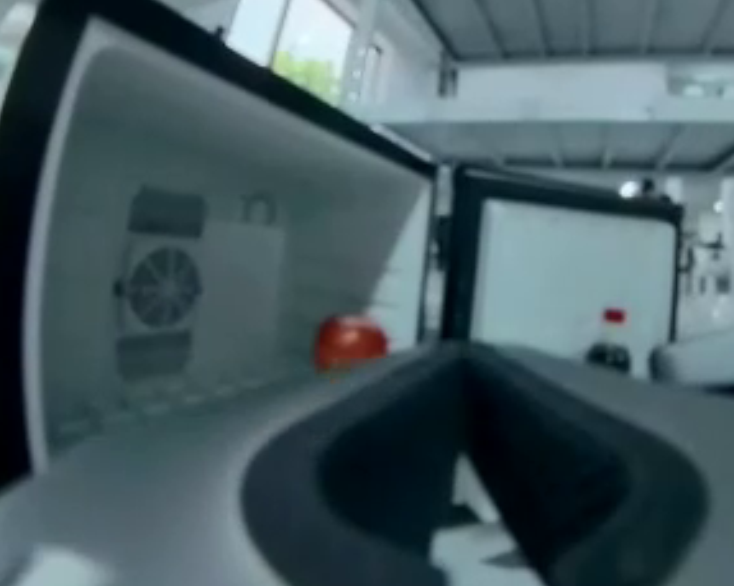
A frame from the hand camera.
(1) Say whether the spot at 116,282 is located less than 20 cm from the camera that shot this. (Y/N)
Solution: N
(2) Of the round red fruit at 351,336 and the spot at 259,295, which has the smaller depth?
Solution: the round red fruit at 351,336
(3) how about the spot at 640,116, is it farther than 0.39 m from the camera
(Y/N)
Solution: Y
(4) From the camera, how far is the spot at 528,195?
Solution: 43.1 cm
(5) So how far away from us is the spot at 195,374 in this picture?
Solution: 46.3 cm
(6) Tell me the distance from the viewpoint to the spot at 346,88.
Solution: 83.2 cm
